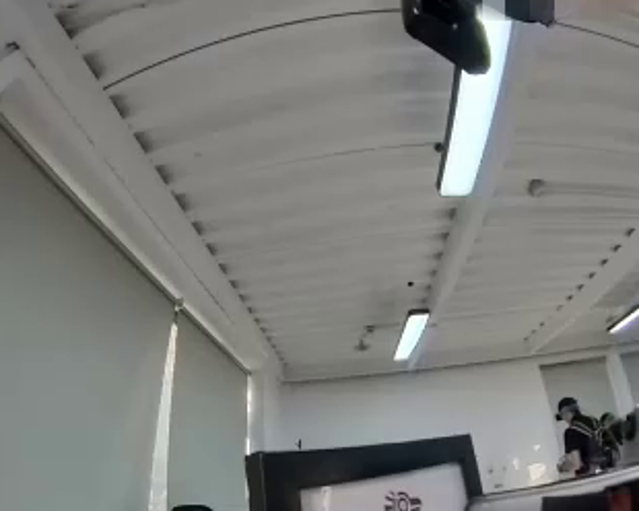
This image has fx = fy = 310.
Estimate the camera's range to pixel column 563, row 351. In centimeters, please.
469 cm from the camera.
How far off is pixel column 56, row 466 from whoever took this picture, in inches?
The camera is 34 in from pixel column 56, row 466.
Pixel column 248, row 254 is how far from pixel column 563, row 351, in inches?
Around 218 in, point to point.
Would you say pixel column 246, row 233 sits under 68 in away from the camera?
no
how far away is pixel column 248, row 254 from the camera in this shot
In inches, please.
Somewhere near 101 in.
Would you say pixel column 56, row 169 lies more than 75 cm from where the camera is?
yes
